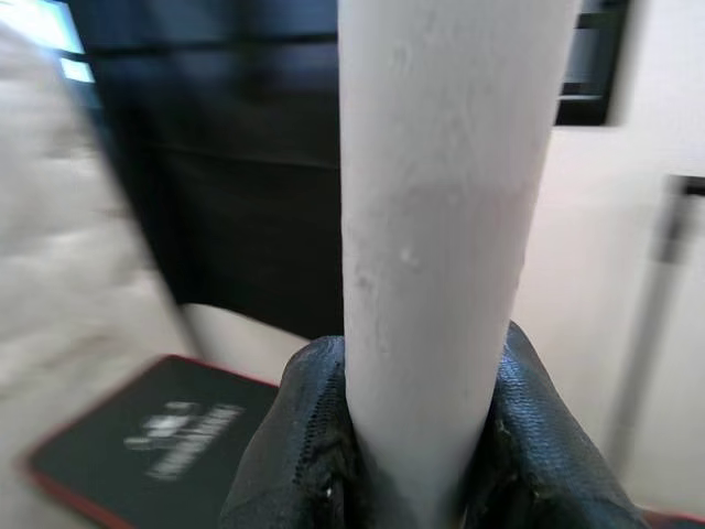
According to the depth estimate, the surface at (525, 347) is 3.8 inches from the camera.
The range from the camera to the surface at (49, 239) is 31.6 inches.
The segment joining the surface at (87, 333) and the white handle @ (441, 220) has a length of 37.2 inches.
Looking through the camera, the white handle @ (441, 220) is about 2.6 inches away.
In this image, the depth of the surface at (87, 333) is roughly 33.2 inches.
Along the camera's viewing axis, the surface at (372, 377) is 2.4 inches out.
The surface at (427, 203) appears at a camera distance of 2.6 inches.
